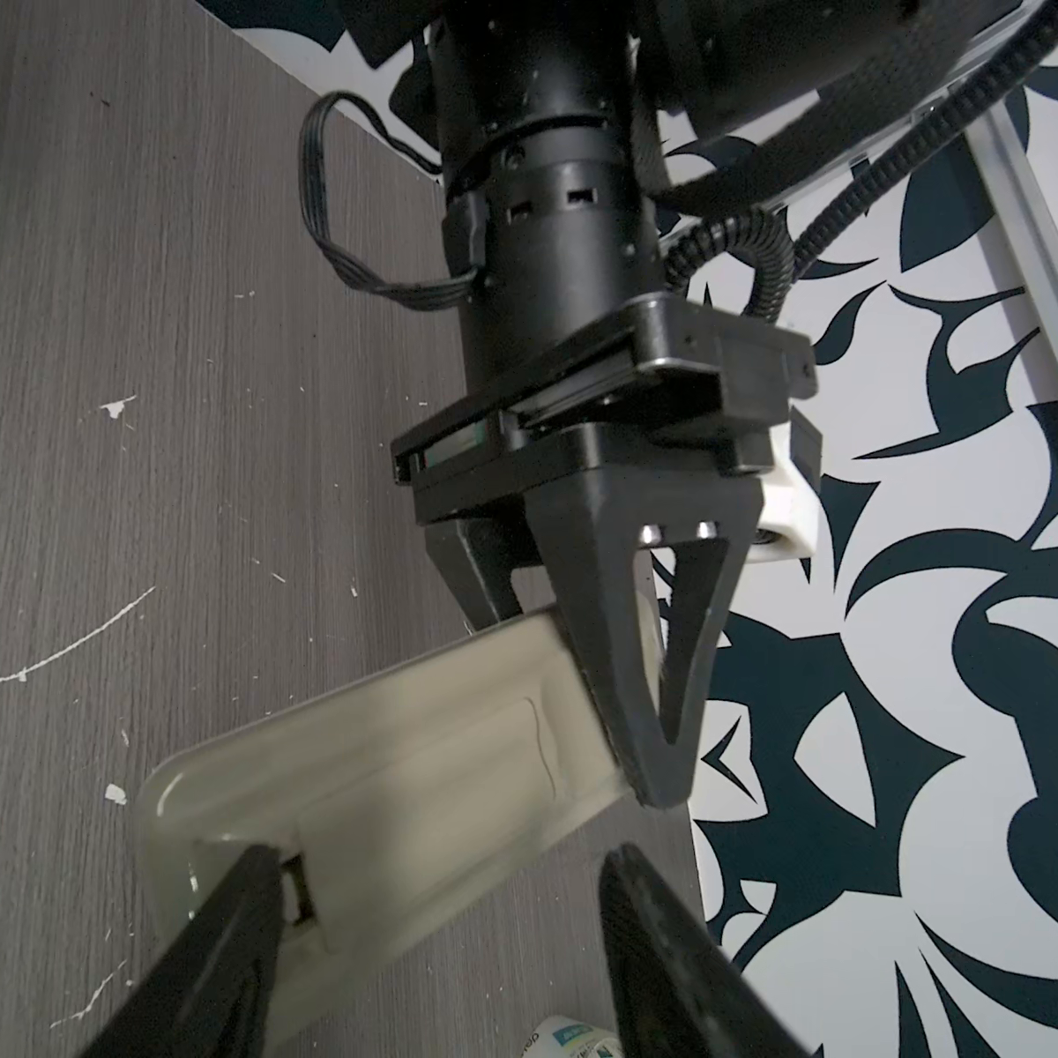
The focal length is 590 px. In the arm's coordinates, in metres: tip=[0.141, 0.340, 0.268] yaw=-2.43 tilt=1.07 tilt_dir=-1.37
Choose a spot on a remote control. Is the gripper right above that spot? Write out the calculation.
Remote control: pixel (389, 778)
Going straight down, the gripper lands at: (377, 867)
Error right in the picture ≈ 0.001 m
Error up in the picture ≈ 0.014 m
Picture right, in the arm's axes = (cos(yaw), sin(yaw)) = (cos(-2.43), sin(-2.43)) = (-0.757, -0.653)
Picture up, in the arm's axes = (-sin(yaw), cos(yaw)) = (0.653, -0.757)
Move = error right × picture right + error up × picture up = 0.001 × (-0.757, -0.653) + 0.014 × (0.653, -0.757) = (0.008, -0.011) m
New position = tip + move = (0.141, 0.340) + (0.008, -0.011) = (0.149, 0.329) m
Distance to move = √(0.008² + (-0.011)²) = 0.014 m
Lined up (within 0.02 m)? 0.014 < 0.02, so yes
